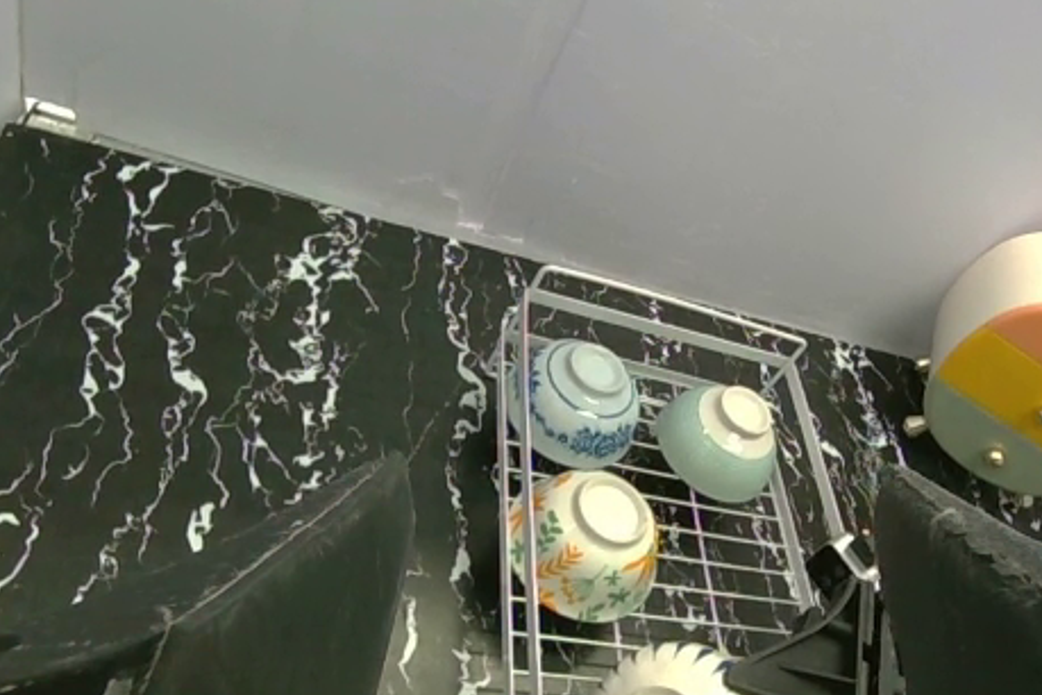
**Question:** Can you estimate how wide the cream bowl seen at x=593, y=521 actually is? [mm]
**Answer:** Roughly 84 millimetres.

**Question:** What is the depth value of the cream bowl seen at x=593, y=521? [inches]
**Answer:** Close to 24.0 inches.

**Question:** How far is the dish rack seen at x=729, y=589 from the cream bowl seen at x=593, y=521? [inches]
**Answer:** About 7.7 inches.

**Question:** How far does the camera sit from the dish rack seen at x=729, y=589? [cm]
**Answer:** 75.4 centimetres from the camera.

